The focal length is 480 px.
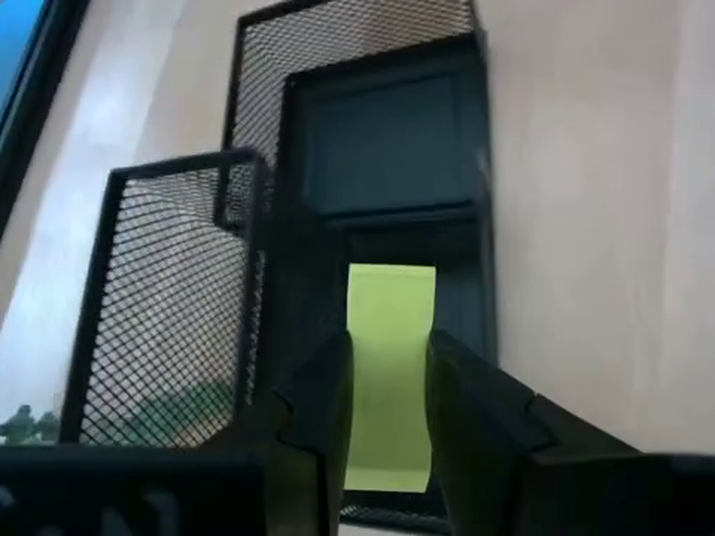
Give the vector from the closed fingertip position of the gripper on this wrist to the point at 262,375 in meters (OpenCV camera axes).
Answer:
(-0.049, 0.027, 0.102)

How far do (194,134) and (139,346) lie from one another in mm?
124

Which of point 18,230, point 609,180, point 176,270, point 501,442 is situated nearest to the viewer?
point 501,442

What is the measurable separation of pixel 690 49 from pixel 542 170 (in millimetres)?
71

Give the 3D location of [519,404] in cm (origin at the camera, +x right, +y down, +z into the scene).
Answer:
(2.4, 2.0, 7.2)

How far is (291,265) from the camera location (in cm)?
22.4

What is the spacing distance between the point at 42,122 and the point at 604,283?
1.207 ft

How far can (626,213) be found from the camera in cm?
18.2

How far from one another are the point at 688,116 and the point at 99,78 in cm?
34.4

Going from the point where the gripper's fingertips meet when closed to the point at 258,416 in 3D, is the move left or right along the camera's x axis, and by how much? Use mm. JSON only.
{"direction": "left", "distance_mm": 21}

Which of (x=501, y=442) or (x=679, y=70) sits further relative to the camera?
(x=679, y=70)

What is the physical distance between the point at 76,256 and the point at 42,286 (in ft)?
0.098

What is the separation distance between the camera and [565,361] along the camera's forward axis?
0.175 meters

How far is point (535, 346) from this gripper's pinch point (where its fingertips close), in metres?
0.092

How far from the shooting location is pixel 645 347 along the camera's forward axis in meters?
0.167

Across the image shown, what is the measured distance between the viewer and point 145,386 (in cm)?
23.8

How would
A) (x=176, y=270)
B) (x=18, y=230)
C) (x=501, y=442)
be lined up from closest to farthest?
(x=501, y=442) < (x=176, y=270) < (x=18, y=230)

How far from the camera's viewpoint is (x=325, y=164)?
235 mm

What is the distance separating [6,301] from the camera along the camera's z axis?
295 mm

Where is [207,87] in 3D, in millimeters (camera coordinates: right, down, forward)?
(-89, -108, 285)

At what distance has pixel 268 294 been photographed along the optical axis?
224 millimetres

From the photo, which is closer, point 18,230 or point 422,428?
point 422,428

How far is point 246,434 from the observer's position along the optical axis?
6.3 centimetres

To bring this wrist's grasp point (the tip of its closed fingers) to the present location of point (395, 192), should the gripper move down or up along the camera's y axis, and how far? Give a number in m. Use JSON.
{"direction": "up", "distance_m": 0.054}

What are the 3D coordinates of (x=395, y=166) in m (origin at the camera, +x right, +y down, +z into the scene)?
(0.017, -0.046, 0.221)

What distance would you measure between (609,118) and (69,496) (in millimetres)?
216

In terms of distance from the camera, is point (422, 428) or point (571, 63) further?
point (571, 63)
